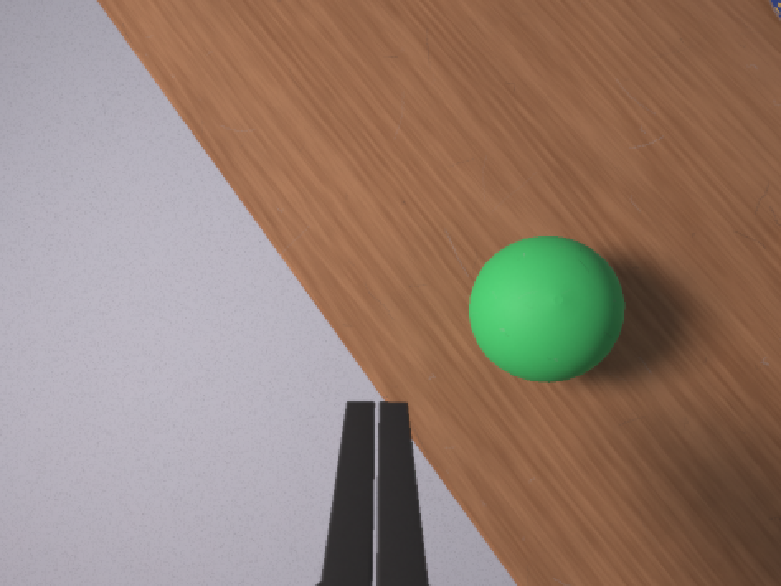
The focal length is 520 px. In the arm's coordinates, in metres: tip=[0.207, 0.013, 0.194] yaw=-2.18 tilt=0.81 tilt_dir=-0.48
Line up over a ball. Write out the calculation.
Ball: at (547, 309)
Going straight down, the gripper lands at: (408, 403)
Error right in the image ~ 0.046 m
Error up in the image ~ 0.033 m
Image right, in the arm's axes = (cos(yaw), sin(yaw)) = (cos(-2.18), sin(-2.18)) = (-0.572, -0.820)
Image up, in the arm's axes = (-sin(yaw), cos(yaw)) = (0.820, -0.572)
Move = error right * image right + error up * image up = 0.046 * (-0.572, -0.820) + 0.033 * (0.820, -0.572) = (0.001, -0.057) m
Goal = tip + move = (0.207, 0.013) + (0.001, -0.057) = (0.208, -0.044) m
Distance to move = sqrt(0.001**2 + (-0.057)**2) = 0.057 m
Lined up before the move (within 0.02 m)? 0.057 >= 0.02, so no
